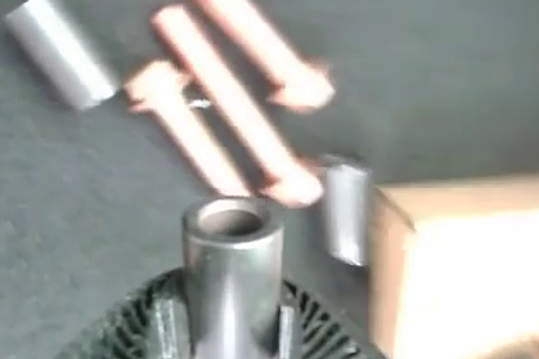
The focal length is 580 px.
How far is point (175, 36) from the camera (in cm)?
19.0
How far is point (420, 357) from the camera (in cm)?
24.3
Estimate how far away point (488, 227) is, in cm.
19.9
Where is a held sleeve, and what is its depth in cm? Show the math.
Location: (234, 273)
Endpoints: (187, 298), (279, 290)
Span in the image = sqrt((279 - 187)^2 + (298 - 290)^2) = 92 px
Real span: about 1.9 cm
Depth = focal length * real span / span in the image = 580 * 1.9 / 92 = 12.0 cm
